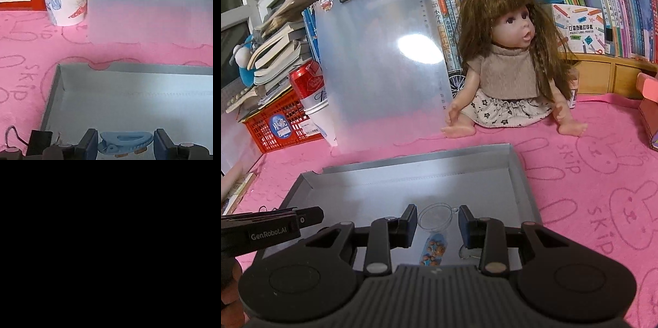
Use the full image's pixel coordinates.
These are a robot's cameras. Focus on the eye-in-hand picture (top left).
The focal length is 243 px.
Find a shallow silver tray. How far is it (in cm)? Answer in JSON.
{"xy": [180, 70], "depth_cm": 22.4}
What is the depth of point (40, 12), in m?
0.350
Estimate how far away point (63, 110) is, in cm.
20.9
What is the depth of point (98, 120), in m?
0.205
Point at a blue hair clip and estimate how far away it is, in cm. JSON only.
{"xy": [125, 142], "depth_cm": 15.5}
